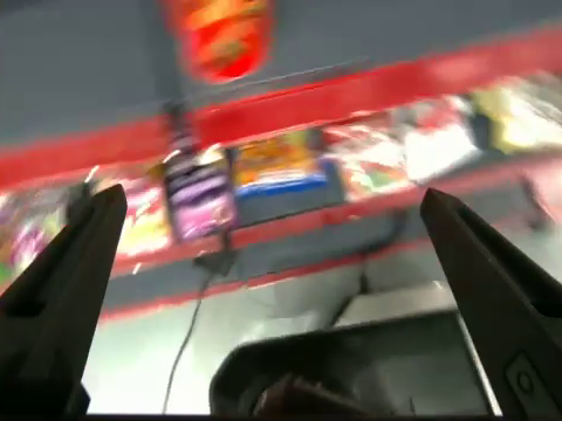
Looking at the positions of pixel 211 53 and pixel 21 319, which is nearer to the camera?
pixel 21 319

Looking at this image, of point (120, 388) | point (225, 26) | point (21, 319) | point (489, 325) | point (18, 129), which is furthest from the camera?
point (120, 388)

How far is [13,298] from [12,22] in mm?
368

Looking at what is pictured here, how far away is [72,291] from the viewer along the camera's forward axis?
8.4 centimetres

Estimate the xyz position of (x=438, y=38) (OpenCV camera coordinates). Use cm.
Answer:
(13.1, -14.5, 33.4)

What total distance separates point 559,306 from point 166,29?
0.336m

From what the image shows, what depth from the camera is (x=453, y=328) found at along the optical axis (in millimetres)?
350

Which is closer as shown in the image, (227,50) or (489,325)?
(489,325)

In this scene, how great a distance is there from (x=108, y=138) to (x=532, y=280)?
0.970 feet

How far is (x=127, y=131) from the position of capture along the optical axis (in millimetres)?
299

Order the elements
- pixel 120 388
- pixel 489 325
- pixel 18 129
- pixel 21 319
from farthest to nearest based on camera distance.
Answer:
pixel 120 388 → pixel 18 129 → pixel 489 325 → pixel 21 319

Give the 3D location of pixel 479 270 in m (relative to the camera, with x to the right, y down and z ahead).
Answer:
(0.052, 0.016, 0.105)

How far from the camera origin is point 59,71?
0.314 m

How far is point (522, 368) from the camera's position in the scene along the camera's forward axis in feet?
0.294

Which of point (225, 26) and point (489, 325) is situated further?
point (225, 26)

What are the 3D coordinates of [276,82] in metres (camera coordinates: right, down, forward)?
(-0.004, -0.104, 0.311)

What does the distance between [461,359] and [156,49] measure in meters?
0.374

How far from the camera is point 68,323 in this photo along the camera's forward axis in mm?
83

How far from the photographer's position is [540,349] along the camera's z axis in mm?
84

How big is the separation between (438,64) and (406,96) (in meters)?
0.033

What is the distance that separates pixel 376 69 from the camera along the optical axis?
32.1cm

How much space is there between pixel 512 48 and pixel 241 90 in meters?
0.226

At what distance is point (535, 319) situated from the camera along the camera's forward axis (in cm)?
8.5
